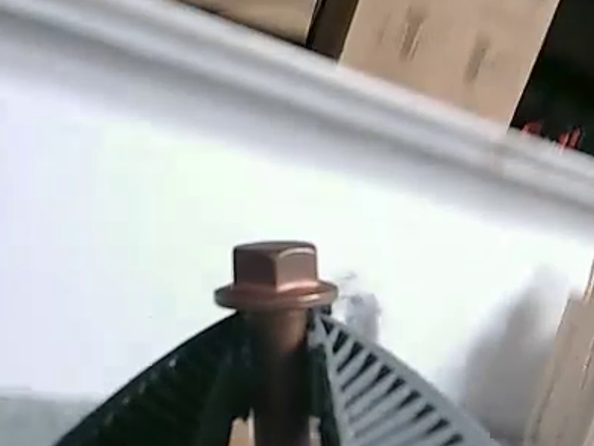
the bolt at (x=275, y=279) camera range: 0.12 meters.
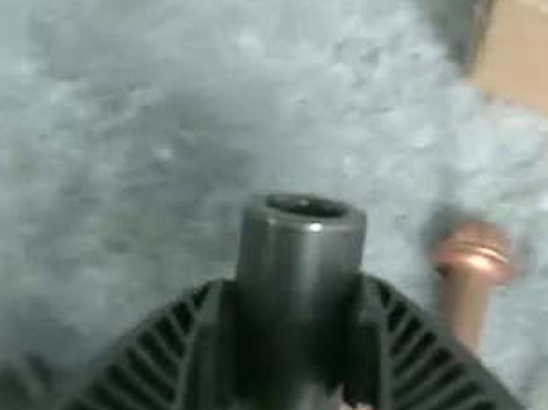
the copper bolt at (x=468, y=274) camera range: 0.20 meters.
